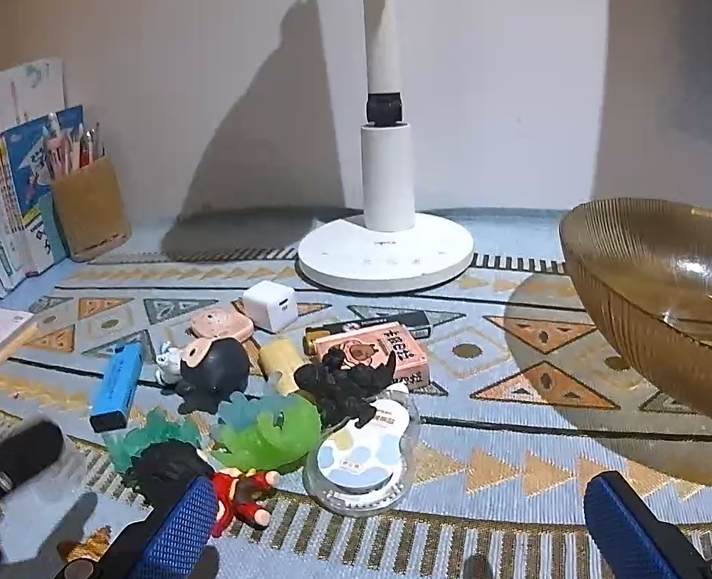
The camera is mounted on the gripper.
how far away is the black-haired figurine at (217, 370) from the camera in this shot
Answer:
22.4 centimeters from the camera.
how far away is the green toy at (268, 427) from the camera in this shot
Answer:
18.0 centimeters from the camera.
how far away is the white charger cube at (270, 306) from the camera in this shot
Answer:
29.5 centimeters from the camera.
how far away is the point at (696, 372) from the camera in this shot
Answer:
14.5 centimeters from the camera.
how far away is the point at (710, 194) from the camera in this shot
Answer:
36.0 centimeters from the camera.
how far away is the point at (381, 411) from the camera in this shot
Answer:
20.3 centimeters from the camera.
